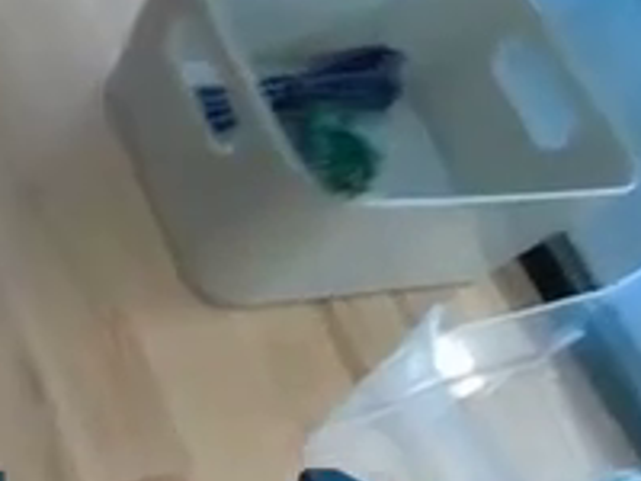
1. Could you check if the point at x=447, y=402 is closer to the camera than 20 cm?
no
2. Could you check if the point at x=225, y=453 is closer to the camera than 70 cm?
yes
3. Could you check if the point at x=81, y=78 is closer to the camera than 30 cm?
no
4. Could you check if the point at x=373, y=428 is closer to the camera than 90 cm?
yes
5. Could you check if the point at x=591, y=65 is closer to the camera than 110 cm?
no
